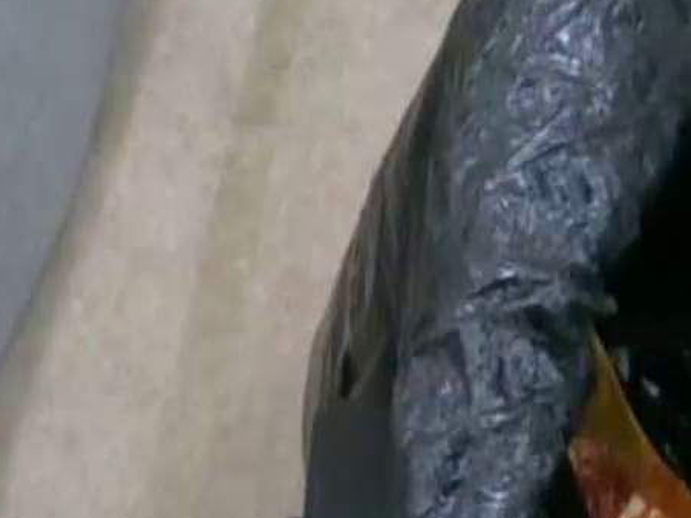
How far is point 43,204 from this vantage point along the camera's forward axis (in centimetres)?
59.4

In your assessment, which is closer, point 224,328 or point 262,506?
point 262,506

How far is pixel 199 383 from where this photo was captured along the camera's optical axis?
54.3cm

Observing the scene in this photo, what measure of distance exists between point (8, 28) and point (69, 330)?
166mm

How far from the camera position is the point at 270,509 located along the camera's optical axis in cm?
49.0

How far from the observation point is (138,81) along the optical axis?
70.2 centimetres

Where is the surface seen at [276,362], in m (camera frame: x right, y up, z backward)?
(-0.050, -0.057, -0.545)

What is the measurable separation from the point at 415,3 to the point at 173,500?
411 millimetres

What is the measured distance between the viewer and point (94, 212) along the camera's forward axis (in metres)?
0.631

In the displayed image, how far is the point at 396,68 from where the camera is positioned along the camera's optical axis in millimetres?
679

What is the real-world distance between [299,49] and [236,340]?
239mm

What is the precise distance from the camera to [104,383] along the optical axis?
1.807 ft

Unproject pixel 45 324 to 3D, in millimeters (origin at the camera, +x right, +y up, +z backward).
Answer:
(-232, -38, -580)

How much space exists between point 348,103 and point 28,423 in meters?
0.324

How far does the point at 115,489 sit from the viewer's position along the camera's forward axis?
50.9 cm

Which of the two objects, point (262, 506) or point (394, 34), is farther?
point (394, 34)

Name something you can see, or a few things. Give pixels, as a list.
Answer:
- gold-brown wrapper [644,514]
